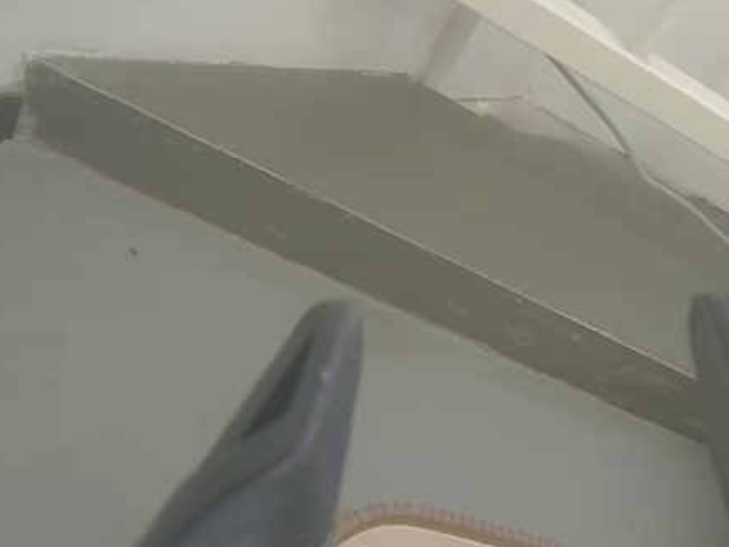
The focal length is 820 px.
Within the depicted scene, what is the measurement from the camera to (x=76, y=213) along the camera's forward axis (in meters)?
0.729

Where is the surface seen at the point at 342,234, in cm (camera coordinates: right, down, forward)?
(-1.5, -3.5, 74.8)

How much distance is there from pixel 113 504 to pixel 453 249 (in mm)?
348

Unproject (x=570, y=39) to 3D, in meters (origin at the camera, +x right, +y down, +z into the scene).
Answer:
(0.187, -0.214, 0.720)

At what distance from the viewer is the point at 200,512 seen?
0.261 feet

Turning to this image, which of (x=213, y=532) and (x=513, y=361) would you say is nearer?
(x=213, y=532)

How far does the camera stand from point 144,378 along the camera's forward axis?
25.58 inches

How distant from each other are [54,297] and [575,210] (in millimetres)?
520

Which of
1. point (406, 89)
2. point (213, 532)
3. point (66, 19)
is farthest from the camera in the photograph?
point (406, 89)

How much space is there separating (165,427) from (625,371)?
0.432m

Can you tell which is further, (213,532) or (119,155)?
(119,155)

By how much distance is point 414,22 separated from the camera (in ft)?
2.877

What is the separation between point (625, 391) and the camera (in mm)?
810

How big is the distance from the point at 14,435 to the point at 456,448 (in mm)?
333

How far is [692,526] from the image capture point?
29.84 inches

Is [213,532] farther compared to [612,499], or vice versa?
[612,499]

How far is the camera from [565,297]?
777mm

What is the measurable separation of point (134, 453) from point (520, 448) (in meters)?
0.326

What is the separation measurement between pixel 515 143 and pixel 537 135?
48 mm

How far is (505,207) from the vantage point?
839 millimetres

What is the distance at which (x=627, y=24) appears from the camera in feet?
3.244

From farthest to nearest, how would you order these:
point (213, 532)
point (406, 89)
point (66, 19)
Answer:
point (406, 89)
point (66, 19)
point (213, 532)

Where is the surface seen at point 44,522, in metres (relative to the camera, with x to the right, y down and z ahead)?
(-0.193, 0.154, 0.556)
